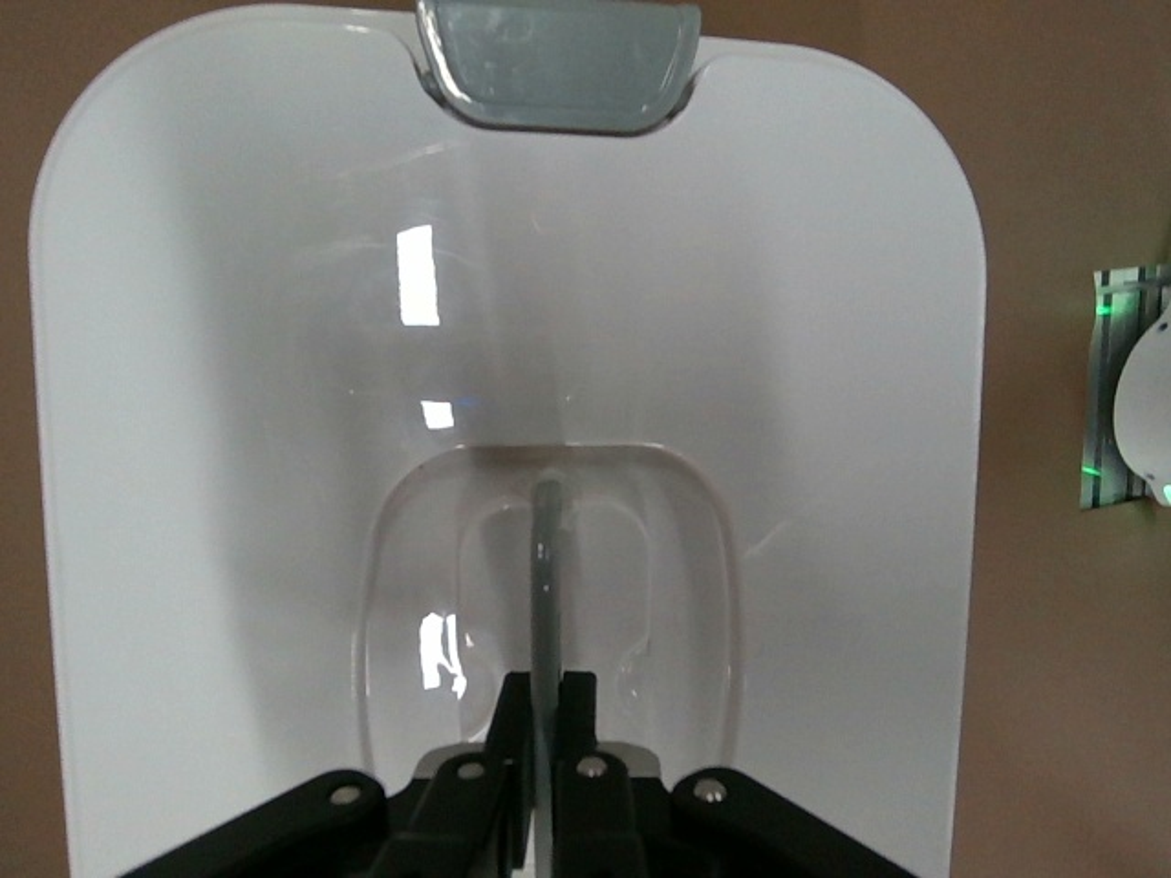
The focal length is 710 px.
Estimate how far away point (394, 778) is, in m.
0.20
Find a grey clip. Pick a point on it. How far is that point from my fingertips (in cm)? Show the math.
Where the fingertips would meet: at (546, 714), depth ≈ 16.4 cm
Grey clip: at (582, 64), depth ≈ 17.9 cm
Forward = object depth − fingertip depth = 17.9 − 16.4 = 1.5 cm
Right of the fingertips ≈ 0.8 cm
Down from the fingertips ≈ -15.9 cm
Total distance = √(forward² + right² + down²) = √(1.5² + 0.8² + (-15.9)²) = 16.0 cm
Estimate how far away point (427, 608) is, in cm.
19.9
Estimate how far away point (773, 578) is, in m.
0.21
